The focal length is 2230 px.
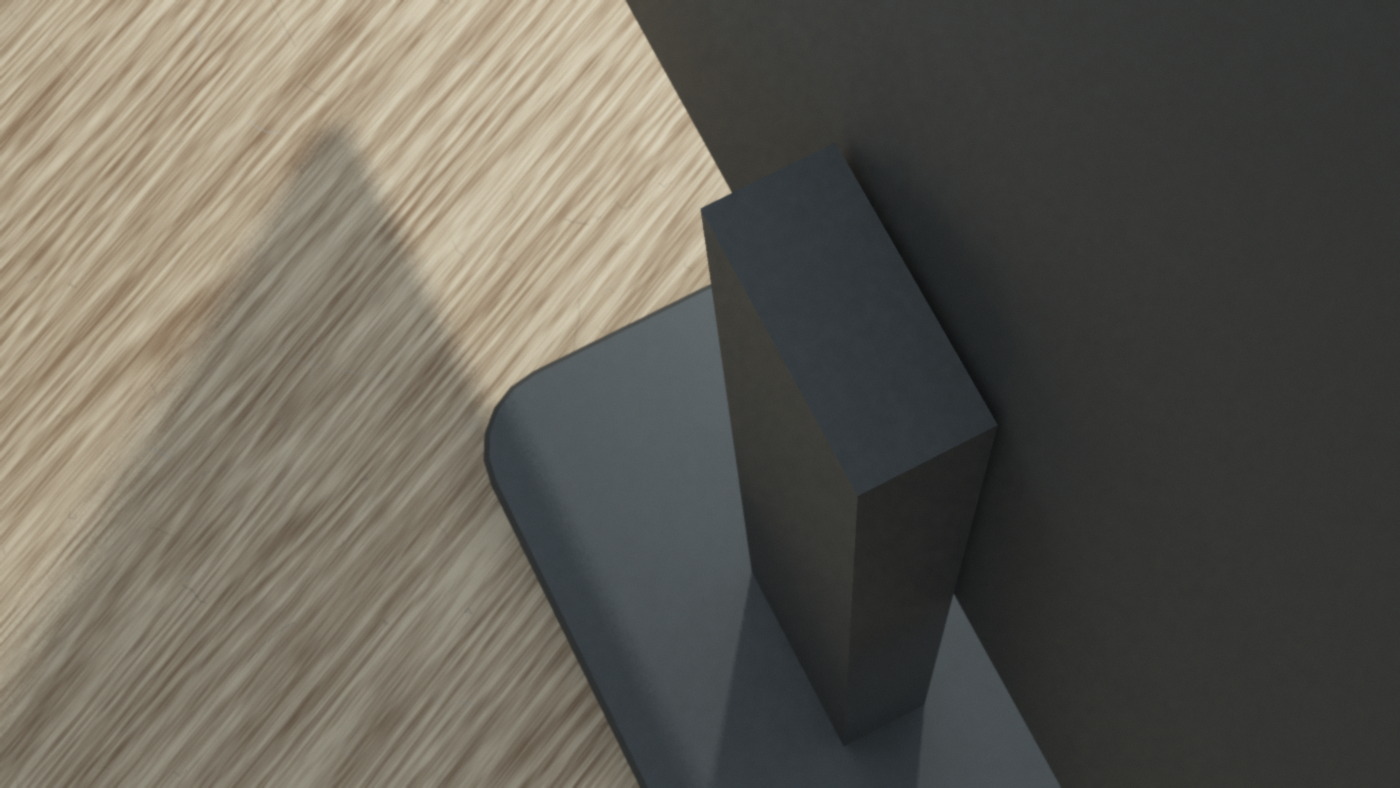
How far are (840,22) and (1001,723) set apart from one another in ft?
1.042

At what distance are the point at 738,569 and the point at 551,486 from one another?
5.9 centimetres

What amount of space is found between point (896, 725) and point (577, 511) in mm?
108

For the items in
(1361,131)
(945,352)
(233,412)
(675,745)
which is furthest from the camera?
(233,412)

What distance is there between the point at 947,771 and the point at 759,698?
2.15 inches

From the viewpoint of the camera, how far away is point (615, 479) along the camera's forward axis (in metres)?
0.633

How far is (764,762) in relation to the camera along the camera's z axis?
60.7cm

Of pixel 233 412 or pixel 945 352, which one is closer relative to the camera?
pixel 945 352

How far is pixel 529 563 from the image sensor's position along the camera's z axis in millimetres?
629

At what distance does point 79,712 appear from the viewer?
0.632m

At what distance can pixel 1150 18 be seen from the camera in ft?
0.691

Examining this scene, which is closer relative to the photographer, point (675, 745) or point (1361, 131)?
point (1361, 131)

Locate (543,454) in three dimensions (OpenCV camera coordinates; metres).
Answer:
(-0.045, 0.017, 0.636)

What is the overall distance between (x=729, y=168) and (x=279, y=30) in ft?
0.805

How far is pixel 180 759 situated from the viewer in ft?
2.054

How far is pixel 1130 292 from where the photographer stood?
0.845ft

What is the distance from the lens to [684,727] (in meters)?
0.611

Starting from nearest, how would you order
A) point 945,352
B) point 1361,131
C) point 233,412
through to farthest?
point 1361,131, point 945,352, point 233,412

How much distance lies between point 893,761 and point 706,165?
18.8 centimetres

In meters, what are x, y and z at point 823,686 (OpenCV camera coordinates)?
(0.032, 0.076, 0.577)

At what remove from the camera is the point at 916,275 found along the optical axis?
1.195 feet

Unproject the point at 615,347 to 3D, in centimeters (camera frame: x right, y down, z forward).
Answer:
(-2.4, -1.3, 64.5)
